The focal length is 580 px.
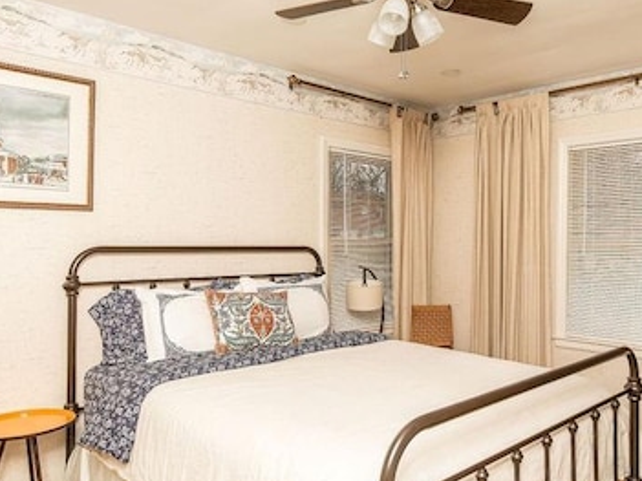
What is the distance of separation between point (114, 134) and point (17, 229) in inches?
27.9

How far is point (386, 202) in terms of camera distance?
4725 millimetres

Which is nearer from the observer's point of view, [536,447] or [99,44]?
[536,447]

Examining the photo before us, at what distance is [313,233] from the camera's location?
4.25m

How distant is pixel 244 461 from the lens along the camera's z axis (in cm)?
181

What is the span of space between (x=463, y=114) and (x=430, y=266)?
127 cm

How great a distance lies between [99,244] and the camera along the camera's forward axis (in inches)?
131

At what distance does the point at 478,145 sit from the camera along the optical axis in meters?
4.49

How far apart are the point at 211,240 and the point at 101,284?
698 mm

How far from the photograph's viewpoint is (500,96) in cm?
446

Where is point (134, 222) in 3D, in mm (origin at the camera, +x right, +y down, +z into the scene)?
(-1020, -91, 3452)

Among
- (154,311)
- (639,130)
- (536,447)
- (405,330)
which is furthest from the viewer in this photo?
(405,330)

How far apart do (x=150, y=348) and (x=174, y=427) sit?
32.9 inches

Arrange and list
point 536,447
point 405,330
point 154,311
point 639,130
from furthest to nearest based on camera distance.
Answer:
point 405,330
point 639,130
point 154,311
point 536,447

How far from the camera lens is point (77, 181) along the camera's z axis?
327 centimetres

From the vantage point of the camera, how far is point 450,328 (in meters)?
4.39

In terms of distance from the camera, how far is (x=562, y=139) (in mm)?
4082

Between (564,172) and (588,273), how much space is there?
751 mm

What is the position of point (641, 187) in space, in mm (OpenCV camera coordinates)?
(2144, -360, 3686)

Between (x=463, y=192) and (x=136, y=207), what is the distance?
2538mm

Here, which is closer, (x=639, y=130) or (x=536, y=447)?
(x=536, y=447)

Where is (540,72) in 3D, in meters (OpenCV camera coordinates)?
(1.49, -1.14, 3.87)

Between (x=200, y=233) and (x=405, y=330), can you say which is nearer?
(x=200, y=233)
